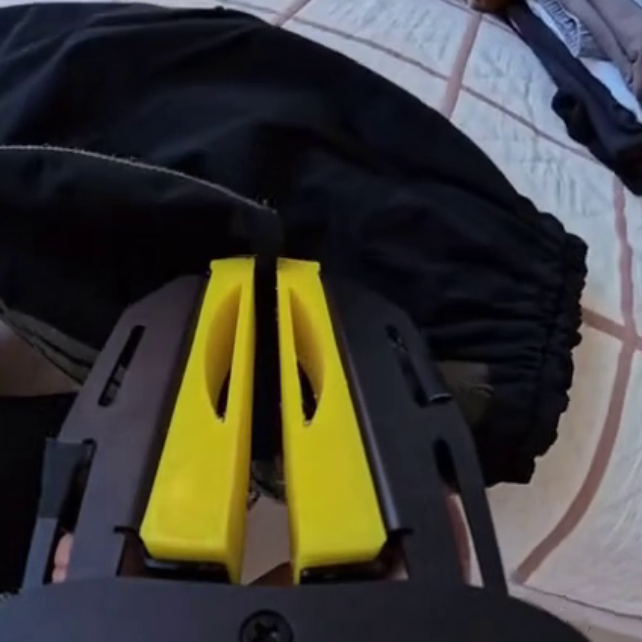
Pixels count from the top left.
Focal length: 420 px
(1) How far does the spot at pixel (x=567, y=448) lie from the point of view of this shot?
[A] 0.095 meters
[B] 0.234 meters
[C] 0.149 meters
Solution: B
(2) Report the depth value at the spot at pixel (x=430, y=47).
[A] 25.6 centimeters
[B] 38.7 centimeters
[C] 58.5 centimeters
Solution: B
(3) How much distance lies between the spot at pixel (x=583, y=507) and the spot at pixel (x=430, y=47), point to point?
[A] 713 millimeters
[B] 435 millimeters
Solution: B
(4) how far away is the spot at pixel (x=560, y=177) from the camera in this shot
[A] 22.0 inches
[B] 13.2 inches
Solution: B
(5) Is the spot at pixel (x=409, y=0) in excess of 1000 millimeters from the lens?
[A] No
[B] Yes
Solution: A
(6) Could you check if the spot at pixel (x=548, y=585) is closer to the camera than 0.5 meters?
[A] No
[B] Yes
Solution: B
